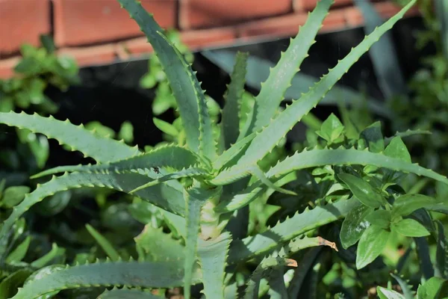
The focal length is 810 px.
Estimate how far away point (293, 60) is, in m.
1.365
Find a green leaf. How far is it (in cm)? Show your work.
Location: (137, 162)
Edge pixels: (31, 177), (197, 156)
Apparent size = sqrt((197 - 31)**2 + (177 - 156)**2) = 167 px
True size ~ 26.0 cm
Distance = focal length * true size / apparent size = 810 * 26.0 / 167 = 126.1 cm
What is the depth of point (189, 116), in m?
1.354
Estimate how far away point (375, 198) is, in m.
1.278
